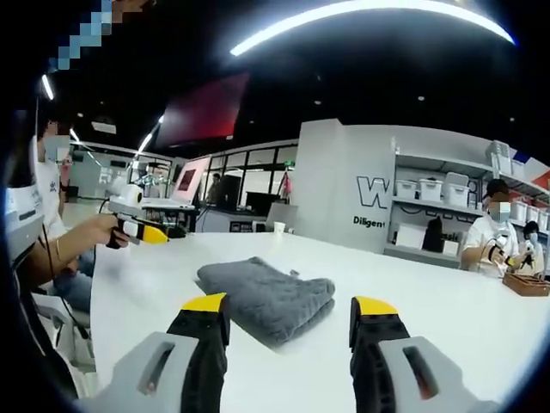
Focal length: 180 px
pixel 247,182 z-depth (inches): 192
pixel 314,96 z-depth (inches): 94
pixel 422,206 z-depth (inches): 82
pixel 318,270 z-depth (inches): 22
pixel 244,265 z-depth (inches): 16
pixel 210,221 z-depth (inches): 108
